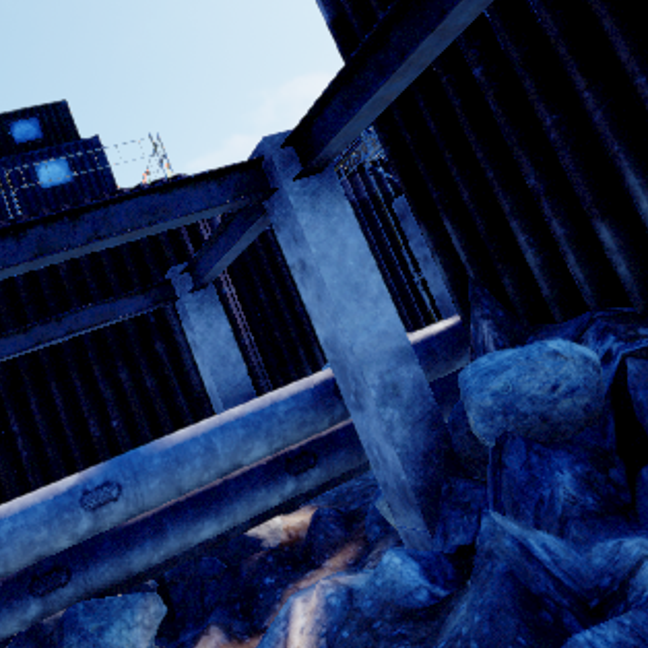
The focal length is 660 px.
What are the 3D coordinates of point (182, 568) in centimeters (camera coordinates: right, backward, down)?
(-211, -981, 348)

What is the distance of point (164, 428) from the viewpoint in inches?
589

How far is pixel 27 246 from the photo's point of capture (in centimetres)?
558

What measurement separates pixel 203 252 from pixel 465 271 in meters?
3.86

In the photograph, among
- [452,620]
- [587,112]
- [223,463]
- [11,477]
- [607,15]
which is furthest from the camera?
[11,477]

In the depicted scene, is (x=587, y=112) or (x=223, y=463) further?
(x=223, y=463)

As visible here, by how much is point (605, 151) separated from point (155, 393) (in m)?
11.3

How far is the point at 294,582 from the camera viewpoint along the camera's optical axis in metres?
8.65

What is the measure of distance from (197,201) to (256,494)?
153 inches

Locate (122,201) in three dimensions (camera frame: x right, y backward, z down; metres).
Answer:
(-1.93, -6.00, -1.18)

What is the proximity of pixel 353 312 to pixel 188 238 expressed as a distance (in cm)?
1054

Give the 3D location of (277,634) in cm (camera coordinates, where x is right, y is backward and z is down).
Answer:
(-48, -643, 281)

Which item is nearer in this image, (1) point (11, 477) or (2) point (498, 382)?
(2) point (498, 382)

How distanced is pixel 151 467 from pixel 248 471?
1.48 m

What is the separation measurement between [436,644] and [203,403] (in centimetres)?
1163

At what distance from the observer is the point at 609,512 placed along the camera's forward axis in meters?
4.74

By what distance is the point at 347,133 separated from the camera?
5632 mm

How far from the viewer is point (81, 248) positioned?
5.70 m

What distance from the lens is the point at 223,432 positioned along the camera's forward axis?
25.5 feet

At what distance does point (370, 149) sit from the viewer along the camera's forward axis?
20139 mm

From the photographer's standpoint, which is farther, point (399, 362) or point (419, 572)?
point (399, 362)

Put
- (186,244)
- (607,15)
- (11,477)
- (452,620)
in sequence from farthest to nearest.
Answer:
(186,244) → (11,477) → (607,15) → (452,620)

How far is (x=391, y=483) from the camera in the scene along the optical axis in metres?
6.67
